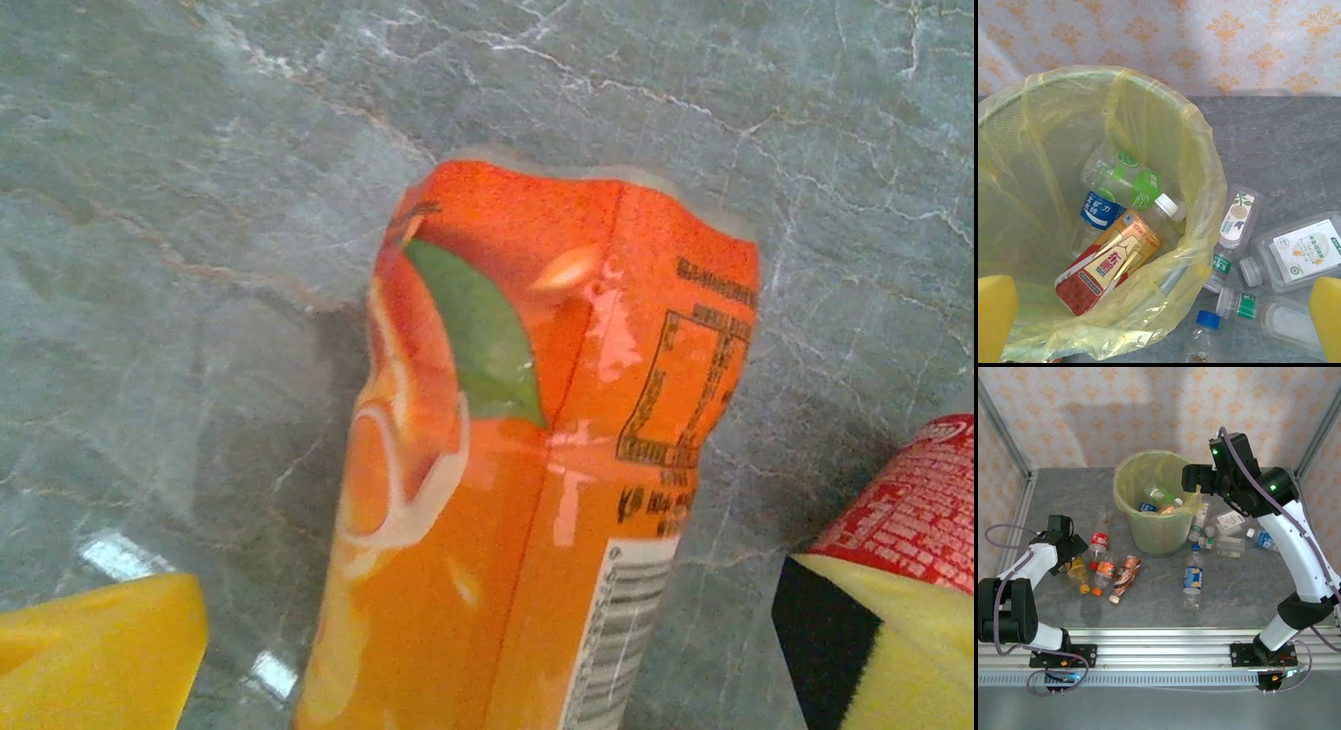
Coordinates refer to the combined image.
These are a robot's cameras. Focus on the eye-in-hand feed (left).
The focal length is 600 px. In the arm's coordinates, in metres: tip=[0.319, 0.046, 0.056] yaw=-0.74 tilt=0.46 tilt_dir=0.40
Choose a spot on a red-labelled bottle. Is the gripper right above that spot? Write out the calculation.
Red-labelled bottle: at (915, 510)
Spot straight below the gripper: (487, 588)
Error right in the image ≈ 0.089 m
Error up in the image ≈ 0.004 m
Image right, in the arm's axes = (cos(yaw), sin(yaw)) = (cos(-0.74), sin(-0.74)) = (0.738, -0.674)
Image up, in the arm's axes = (-sin(yaw), cos(yaw)) = (0.674, 0.738)
Move = error right · image right + error up · image up = 0.089 · (0.738, -0.674) + 0.004 · (0.674, 0.738) = (0.068, -0.057) m
Target = tip + move = (0.319, 0.046) + (0.068, -0.057) = (0.387, -0.011) m
Length of the move = √(0.068² + (-0.057)²) = 0.089 m
Lined up (within 0.02 m)? 0.089 ≥ 0.02, so no
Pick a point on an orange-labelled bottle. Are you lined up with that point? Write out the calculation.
Orange-labelled bottle: at (532, 500)
Spot straight below the gripper: (487, 588)
Error right in the image ≈ 0.003 m
Error up in the image ≈ 0.019 m
Image right, in the arm's axes = (cos(yaw), sin(yaw)) = (cos(-0.74), sin(-0.74)) = (0.738, -0.674)
Image up, in the arm's axes = (-sin(yaw), cos(yaw)) = (0.674, 0.738)
Move = error right · image right + error up · image up = 0.003 · (0.738, -0.674) + 0.019 · (0.674, 0.738) = (0.015, 0.012) m
Target = tip + move = (0.319, 0.046) + (0.015, 0.012) = (0.334, 0.058) m
Length of the move = √(0.015² + 0.012²) = 0.019 m
Lined up (within 0.02 m)? 0.019 < 0.02, so yes
